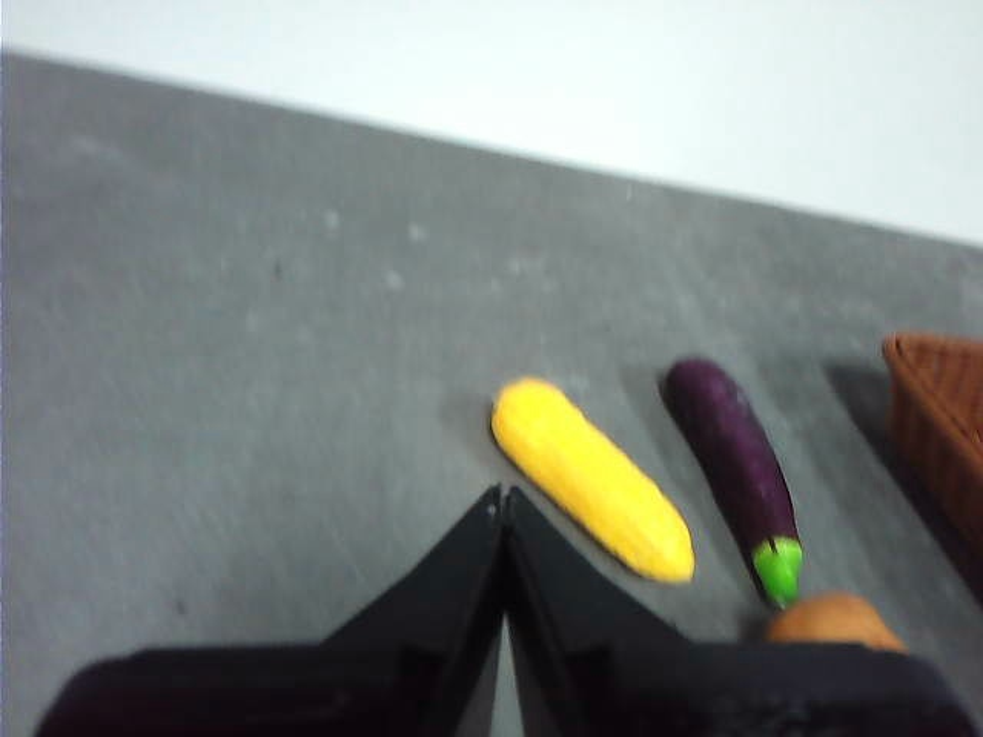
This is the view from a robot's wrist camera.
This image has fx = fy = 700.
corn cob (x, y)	(x=592, y=476)
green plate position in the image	Not in this picture.
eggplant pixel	(x=736, y=467)
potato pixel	(x=831, y=621)
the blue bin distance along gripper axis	Not in this picture.
